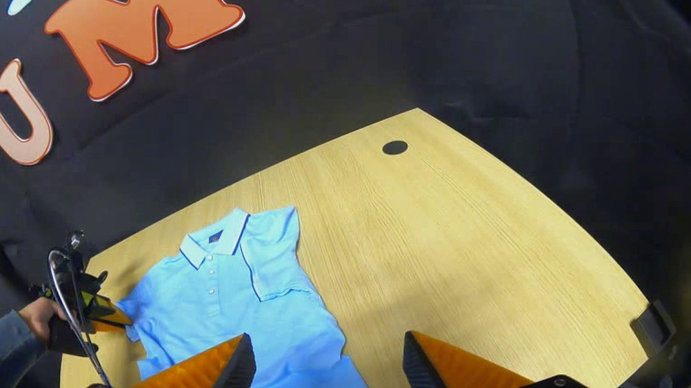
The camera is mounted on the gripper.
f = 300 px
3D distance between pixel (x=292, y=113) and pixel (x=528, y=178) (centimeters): 65.6
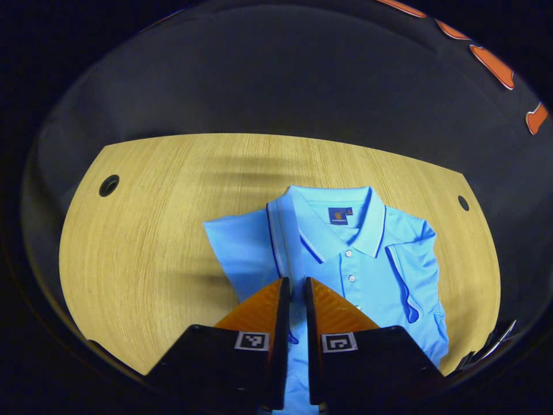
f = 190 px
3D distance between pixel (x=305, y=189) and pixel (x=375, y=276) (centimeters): 17.9
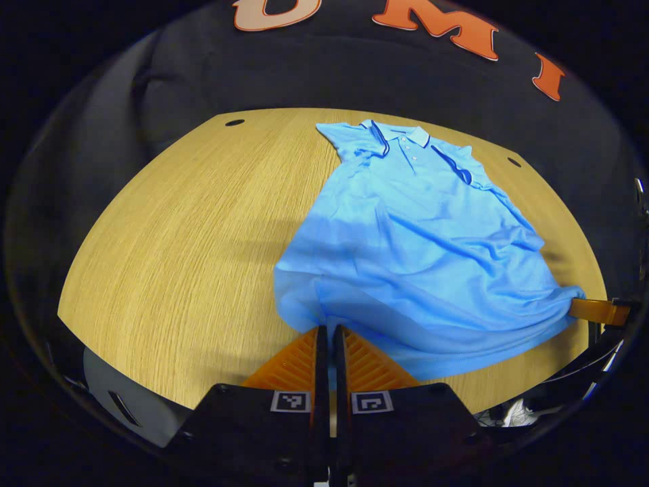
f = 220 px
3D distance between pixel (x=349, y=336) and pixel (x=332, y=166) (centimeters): 28.3
